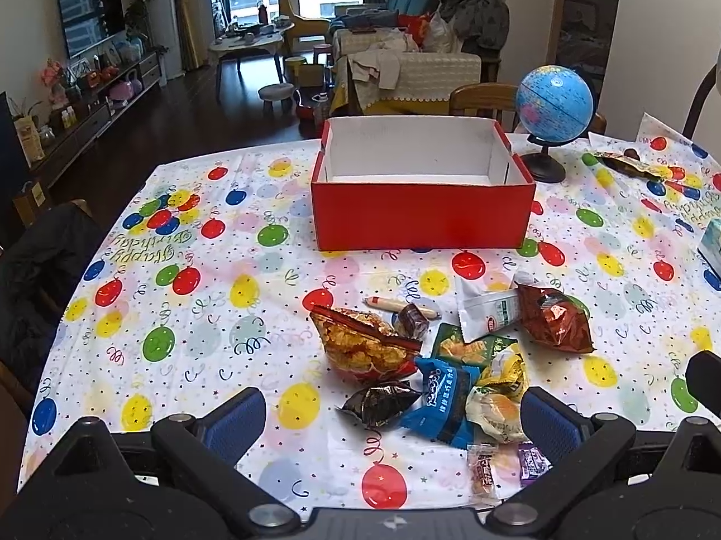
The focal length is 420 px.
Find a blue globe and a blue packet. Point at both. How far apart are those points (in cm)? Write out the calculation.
Blue globe: pixel (554, 102), depth ≈ 57.6 cm
Blue packet: pixel (440, 420), depth ≈ 34.7 cm
Offset in the image plane ≈ 46.0 cm
Depth offset = 57.6 - 34.7 = 22.9 cm
Straight-line distance = √(offset in the image plane² + depth offset²) = √(46.0² + 22.9²) = 51.4 cm
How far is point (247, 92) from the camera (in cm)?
318.7
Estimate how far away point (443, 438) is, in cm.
35.1
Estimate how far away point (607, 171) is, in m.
0.687
